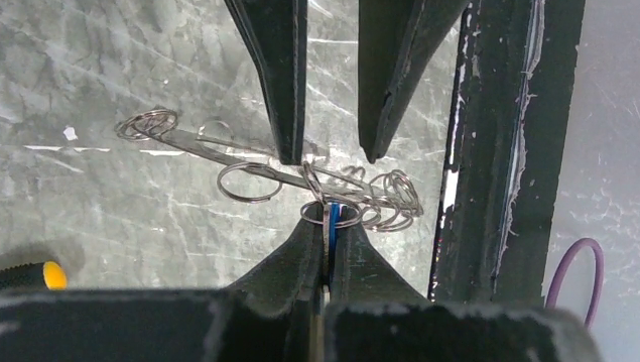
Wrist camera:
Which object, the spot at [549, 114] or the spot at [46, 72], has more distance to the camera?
the spot at [549, 114]
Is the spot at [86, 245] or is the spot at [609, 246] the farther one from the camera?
the spot at [609, 246]
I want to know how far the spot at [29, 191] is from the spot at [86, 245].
4.4 centimeters
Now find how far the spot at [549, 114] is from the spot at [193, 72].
28.8 centimeters
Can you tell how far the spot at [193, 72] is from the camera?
27.2 centimeters
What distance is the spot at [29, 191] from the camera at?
25.9 centimeters
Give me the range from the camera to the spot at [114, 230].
27.7 centimeters
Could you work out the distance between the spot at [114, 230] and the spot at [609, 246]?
43.8 centimeters
